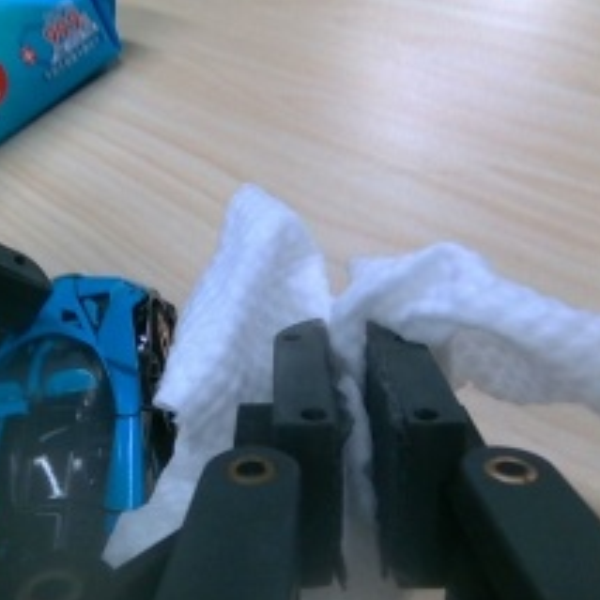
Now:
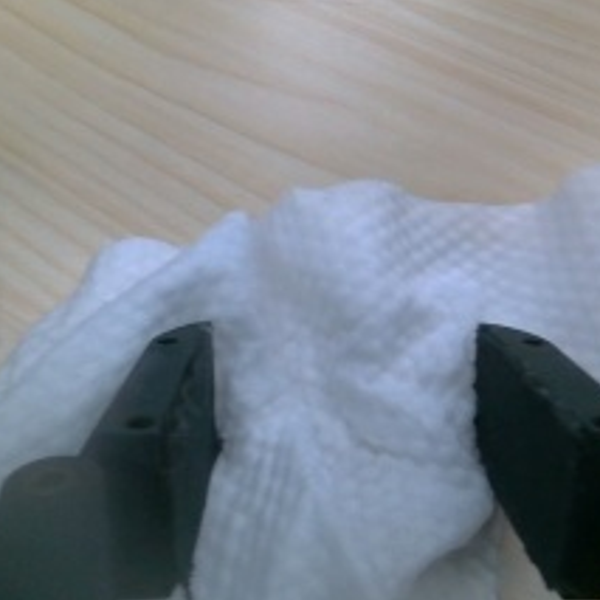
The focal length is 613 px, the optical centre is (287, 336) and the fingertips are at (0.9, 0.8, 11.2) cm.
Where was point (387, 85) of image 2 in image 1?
[487, 238]
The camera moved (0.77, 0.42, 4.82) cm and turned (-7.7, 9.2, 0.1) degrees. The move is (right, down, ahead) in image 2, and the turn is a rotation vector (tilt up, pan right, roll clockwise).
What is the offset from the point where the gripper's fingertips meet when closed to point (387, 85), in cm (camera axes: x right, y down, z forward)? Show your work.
Same point in image 1: (487, 238)
Lens distortion: small
Without the rotation = (487, 238) rotated by (7.7, -9.2, -0.1) degrees = (387, 156)
Parallax in y = 156 - 85 = 71 px
Pixels from centre = 156 - 336 = -180 px
Depth = (focal length · move down - pixels from centre · move ahead) / parallax = (613 · 0.42 - (-180) · 4.82) / 71 = (257.46 - (-867.6)) / 71 = 1125.06 / 71 = 15.8 cm
Right of the camera = (x - centre x) · depth / focal length = (387 - 287) · 15.8 / 613 = 2.6 cm
Down from the camera = (y - centre y) · depth / focal length = (85 - 336) · 15.8 / 613 = -6.5 cm
Offset = (right, down, depth) - fingertips = (2.6, -6.5, 15.8) - (0.9, 0.8, 11.2) = (1.7, -7.3, 4.6) cm
Between the fingers? no
